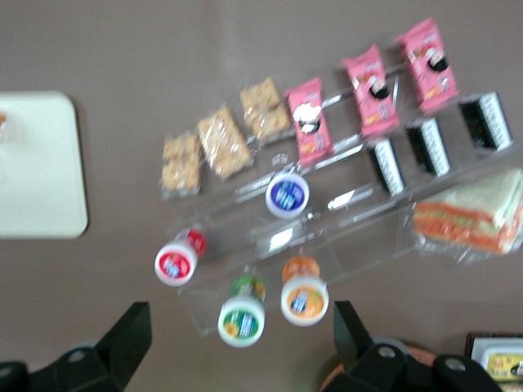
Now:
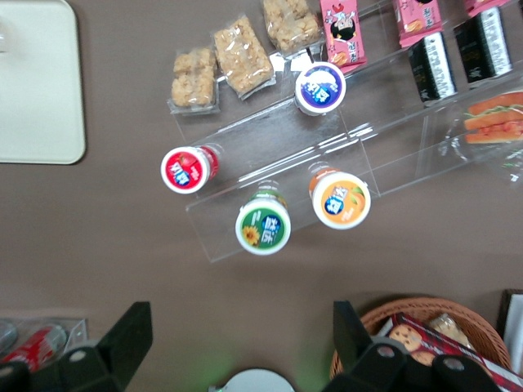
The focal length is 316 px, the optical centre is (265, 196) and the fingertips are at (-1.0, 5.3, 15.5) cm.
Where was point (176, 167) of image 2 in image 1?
[168, 263]
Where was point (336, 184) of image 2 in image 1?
[299, 289]
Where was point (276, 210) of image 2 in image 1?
[251, 308]
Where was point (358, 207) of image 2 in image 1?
[318, 306]
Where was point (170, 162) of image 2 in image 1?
[163, 259]
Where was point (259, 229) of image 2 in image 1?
[238, 325]
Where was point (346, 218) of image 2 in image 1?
[308, 315]
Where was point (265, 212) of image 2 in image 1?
[242, 311]
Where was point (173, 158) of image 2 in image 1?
[165, 255]
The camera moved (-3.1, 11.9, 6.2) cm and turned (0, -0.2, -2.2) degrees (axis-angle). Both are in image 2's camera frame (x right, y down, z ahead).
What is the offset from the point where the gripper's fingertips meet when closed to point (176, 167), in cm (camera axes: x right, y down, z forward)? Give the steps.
In image 1: (168, 263)
Lens distortion: small
With the camera's turn undone = (168, 263) rotated by (0, 0.2, 2.2) degrees = (167, 259)
Parallax in y = 259 − 167 = 92 px
Pixels from centre = 259 − 196 = 63 px
Depth = (focal length × move down − pixels from centre × move ahead) ÷ parallax = (316 × 11.9 − 63 × 6.2) ÷ 92 = (3760.4 − 390.6) ÷ 92 = 3369.8 ÷ 92 = 36.6 cm
Right of the camera = (x − centre x) × depth ÷ focal length = (176 − 265) × 36.6 ÷ 316 = -10.3 cm
Down from the camera = (y − centre y) × depth ÷ focal length = (167 − 196) × 36.6 ÷ 316 = -3.4 cm
Offset = (right, down, depth) − fingertips = (-10.3, -3.4, 36.6) − (-1.0, 5.3, 15.5) = (-9.3, -8.7, 21.1) cm
Between the fingers? no
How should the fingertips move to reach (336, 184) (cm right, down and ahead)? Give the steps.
In image 1: (299, 289)
Lens distortion: small
With the camera's turn undone = (299, 289) rotated by (0, 0.2, 2.2) degrees = (297, 290)
Parallax in y = 290 − 184 = 106 px
Pixels from centre = 290 − 196 = 94 px
Depth = (focal length × move down − pixels from centre × move ahead) ÷ parallax = (316 × 11.9 − 94 × 6.2) ÷ 106 = (3760.4 − 582.8) ÷ 106 = 3177.6 ÷ 106 = 30.0 cm
Right of the camera = (x − centre x) × depth ÷ focal length = (336 − 265) × 30.0 ÷ 316 = 6.7 cm
Down from the camera = (y − centre y) × depth ÷ focal length = (184 − 196) × 30.0 ÷ 316 = -1.1 cm
Offset = (right, down, depth) − fingertips = (6.7, -1.1, 30.0) − (-1.0, 5.3, 15.5) = (7.7, -6.4, 14.5) cm
Between the fingers? no
